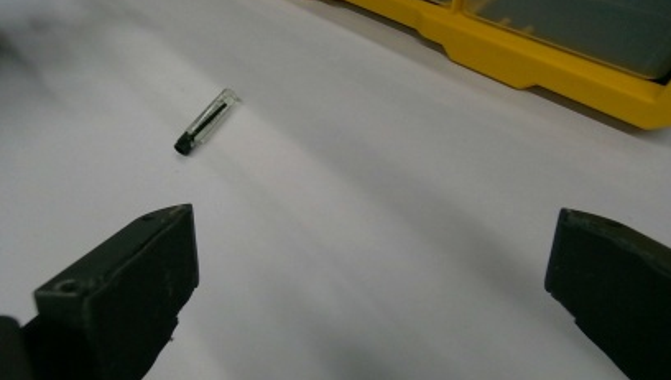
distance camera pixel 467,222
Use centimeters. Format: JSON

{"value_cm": 16.6}

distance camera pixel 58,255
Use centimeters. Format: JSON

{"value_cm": 17.4}

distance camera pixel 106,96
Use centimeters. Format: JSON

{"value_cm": 24.8}

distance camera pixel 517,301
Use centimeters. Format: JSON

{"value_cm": 14.3}

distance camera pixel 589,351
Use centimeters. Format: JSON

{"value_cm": 13.1}

